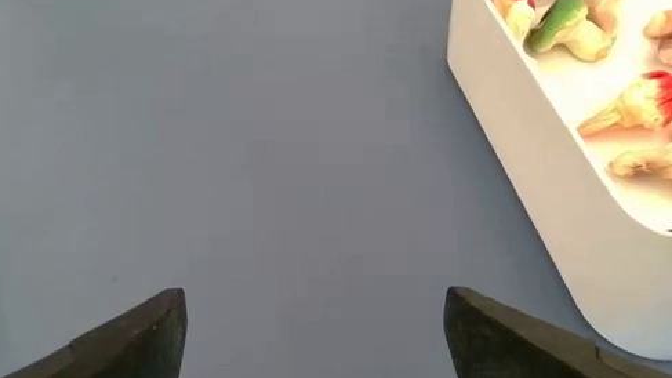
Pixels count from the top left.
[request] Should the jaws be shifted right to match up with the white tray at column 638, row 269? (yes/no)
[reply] Yes.
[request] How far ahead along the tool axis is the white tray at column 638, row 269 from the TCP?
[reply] 0.023 meters.
